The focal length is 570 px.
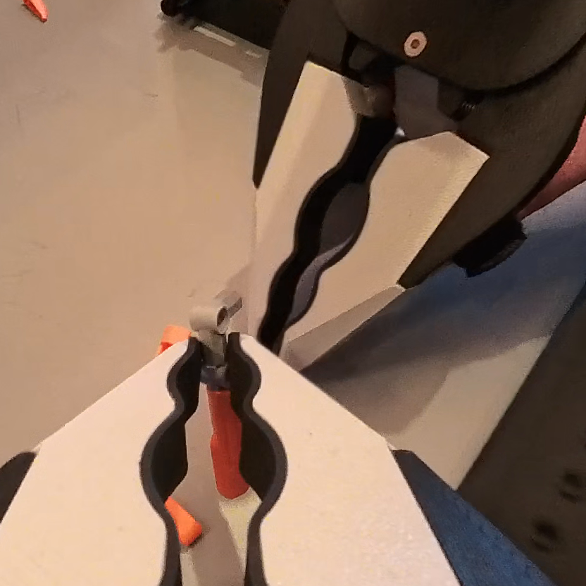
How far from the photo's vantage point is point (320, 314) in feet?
0.630

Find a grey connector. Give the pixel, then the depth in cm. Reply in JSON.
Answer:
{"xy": [216, 314], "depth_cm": 13.8}

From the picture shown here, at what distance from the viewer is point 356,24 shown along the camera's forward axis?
17.8cm

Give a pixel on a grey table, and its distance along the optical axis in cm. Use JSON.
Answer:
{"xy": [53, 178], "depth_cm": 26.7}

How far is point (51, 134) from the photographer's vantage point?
28.4 centimetres

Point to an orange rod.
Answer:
[225,445]

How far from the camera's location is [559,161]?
16.2 centimetres

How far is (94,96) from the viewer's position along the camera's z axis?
30.4cm
